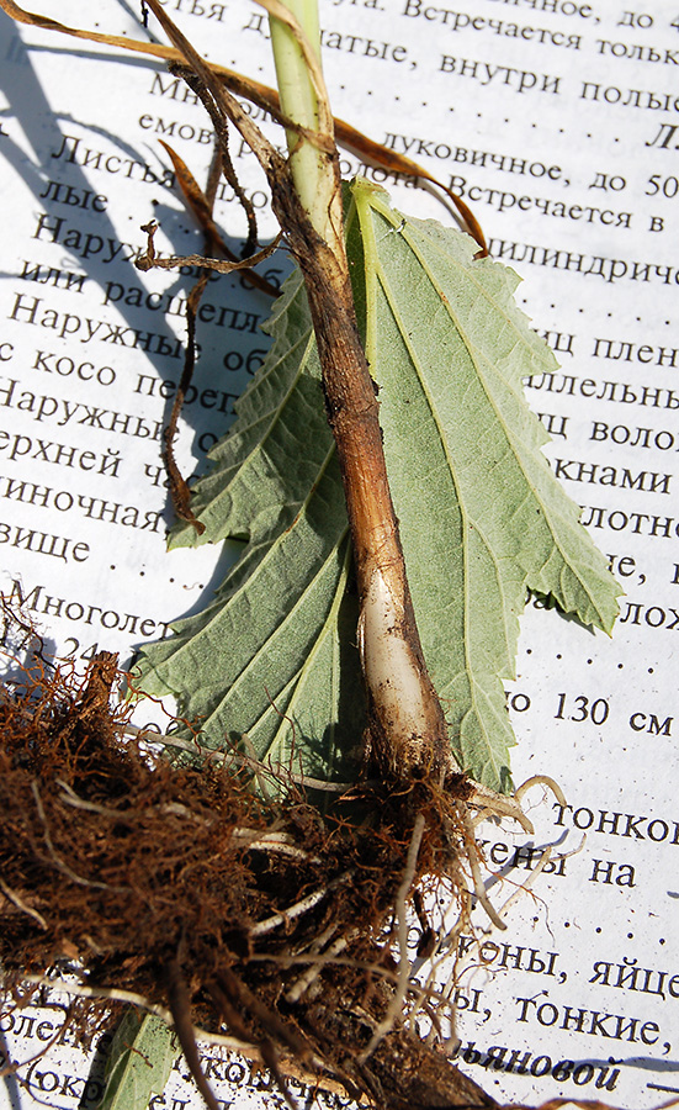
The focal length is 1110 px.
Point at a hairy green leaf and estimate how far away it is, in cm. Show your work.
Pixel: (434, 489)
Endpoints: (306, 770), (468, 242)
Span in pixels = √((468 − 306)² + (770 − 242)²) = 552 px
Real span ≈ 5.1 cm
Depth = focal length × real span ÷ span in pixels = 1110 × 5.1 ÷ 552 = 10.3 cm
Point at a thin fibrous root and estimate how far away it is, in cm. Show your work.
Pixel: (402, 944)
Endpoints: (362, 1062), (419, 813)
Span in pixels = √((419 − 362)² + (1062 − 813)²) = 255 px
Real span ≈ 1.9 cm
Depth = focal length × real span ÷ span in pixels = 1110 × 1.9 ÷ 255 = 8.3 cm
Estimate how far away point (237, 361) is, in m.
0.113
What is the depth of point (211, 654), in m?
0.103
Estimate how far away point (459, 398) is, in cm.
10.2
